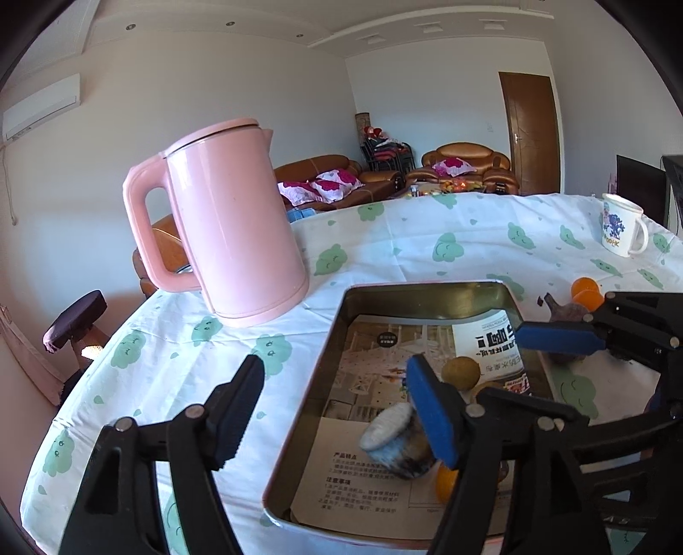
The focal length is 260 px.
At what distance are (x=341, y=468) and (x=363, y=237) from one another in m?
0.321

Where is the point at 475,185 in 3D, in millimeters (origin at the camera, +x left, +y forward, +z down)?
(-1304, 2009, -987)

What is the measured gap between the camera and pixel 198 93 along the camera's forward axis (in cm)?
177.3

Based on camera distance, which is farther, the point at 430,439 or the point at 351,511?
the point at 351,511

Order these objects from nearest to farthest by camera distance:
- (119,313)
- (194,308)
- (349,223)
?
(194,308), (349,223), (119,313)

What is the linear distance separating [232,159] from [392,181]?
330.5 cm

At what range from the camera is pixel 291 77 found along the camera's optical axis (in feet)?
8.604

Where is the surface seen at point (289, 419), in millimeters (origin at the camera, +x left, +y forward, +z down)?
(34, 179, 96)

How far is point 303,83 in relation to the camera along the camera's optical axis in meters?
2.803

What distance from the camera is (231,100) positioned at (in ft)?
6.873

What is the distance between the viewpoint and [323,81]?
3089 millimetres

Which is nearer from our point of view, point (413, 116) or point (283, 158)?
point (283, 158)

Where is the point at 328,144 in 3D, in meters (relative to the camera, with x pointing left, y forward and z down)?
(0.088, 3.412, -2.181)

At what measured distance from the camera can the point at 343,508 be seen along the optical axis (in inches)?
4.42

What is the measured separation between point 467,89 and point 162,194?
4.290 m

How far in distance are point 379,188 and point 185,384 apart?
9.800ft

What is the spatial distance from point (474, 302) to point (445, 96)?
14.491 feet

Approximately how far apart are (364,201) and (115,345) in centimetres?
262.8

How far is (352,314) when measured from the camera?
0.815 feet

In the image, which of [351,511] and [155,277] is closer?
[351,511]

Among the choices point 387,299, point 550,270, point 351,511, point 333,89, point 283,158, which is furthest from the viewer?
point 333,89

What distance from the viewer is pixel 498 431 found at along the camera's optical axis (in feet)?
0.196

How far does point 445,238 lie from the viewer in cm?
36.6

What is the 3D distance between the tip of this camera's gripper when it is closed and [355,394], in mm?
72

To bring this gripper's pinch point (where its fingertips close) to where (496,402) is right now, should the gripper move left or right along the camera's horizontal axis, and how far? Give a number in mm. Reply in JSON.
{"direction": "right", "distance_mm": 74}

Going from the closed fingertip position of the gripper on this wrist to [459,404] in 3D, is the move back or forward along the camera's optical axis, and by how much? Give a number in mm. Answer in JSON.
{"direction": "back", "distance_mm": 53}

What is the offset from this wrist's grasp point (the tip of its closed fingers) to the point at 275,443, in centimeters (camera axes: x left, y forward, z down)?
(4.2, 3.1, 7.4)
